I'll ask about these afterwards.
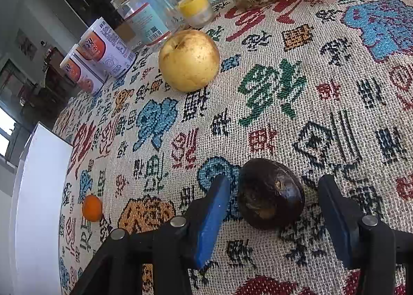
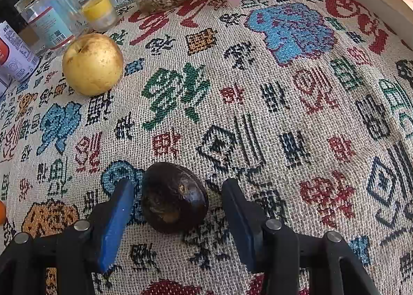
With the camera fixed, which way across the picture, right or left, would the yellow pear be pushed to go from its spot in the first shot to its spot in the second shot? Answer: left
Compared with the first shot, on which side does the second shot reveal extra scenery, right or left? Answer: right
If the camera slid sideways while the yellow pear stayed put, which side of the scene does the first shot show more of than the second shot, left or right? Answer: left
